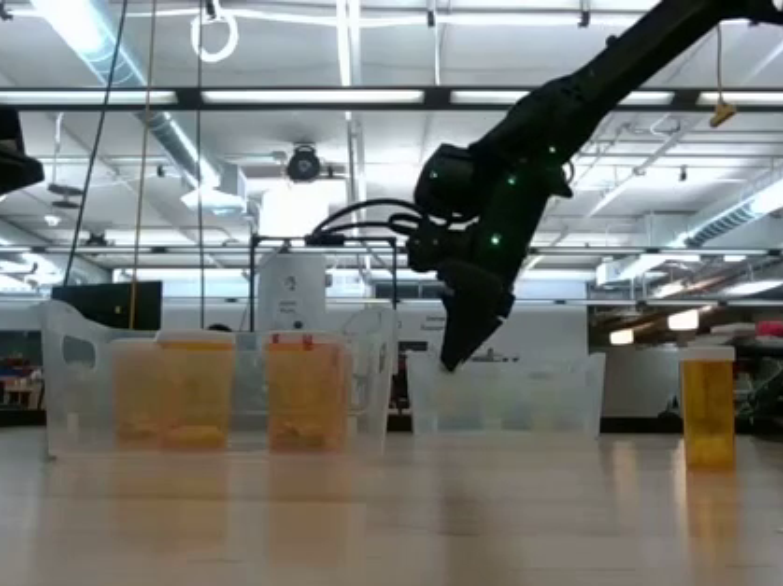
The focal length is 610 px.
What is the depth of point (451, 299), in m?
0.574
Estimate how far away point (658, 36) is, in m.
0.529
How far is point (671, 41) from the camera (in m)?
0.531
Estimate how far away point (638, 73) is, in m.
0.551
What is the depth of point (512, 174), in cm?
58.4
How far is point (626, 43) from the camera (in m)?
0.544
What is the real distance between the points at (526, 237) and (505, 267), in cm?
3.4
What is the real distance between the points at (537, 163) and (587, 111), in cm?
6.8
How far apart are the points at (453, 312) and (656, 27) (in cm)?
30.4
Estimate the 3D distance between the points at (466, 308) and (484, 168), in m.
0.148
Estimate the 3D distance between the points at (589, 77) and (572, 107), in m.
0.035
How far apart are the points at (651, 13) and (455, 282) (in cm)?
29.4
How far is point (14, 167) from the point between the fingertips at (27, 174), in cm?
1.0
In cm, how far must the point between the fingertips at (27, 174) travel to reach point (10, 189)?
1.2
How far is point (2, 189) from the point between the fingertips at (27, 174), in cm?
1.5
